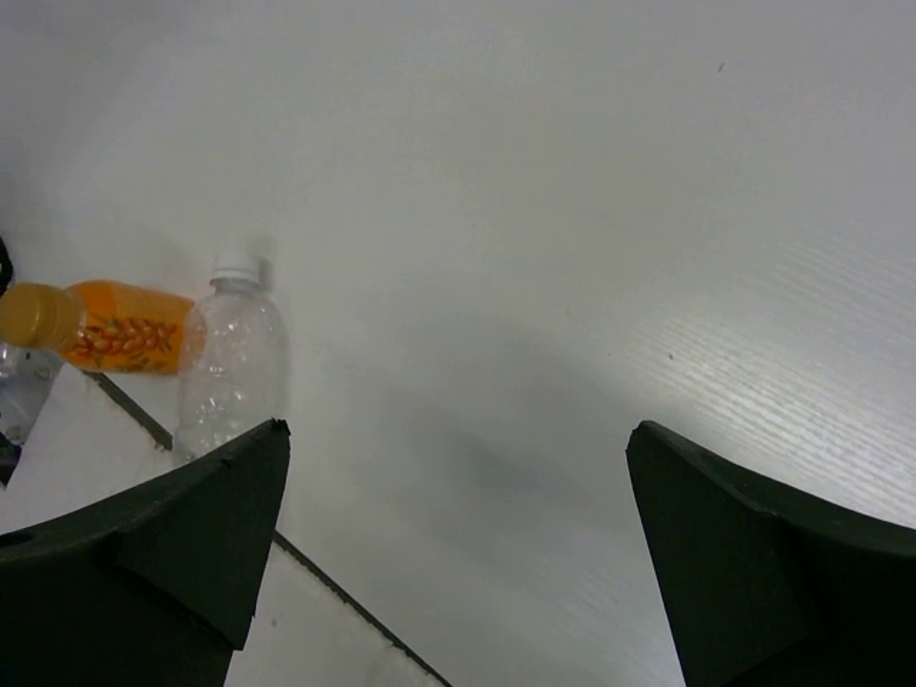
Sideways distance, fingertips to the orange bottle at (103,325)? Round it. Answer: My estimate is 9 in left.
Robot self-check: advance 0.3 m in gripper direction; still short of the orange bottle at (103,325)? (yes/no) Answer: no
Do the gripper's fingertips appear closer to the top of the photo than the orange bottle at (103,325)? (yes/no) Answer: No.
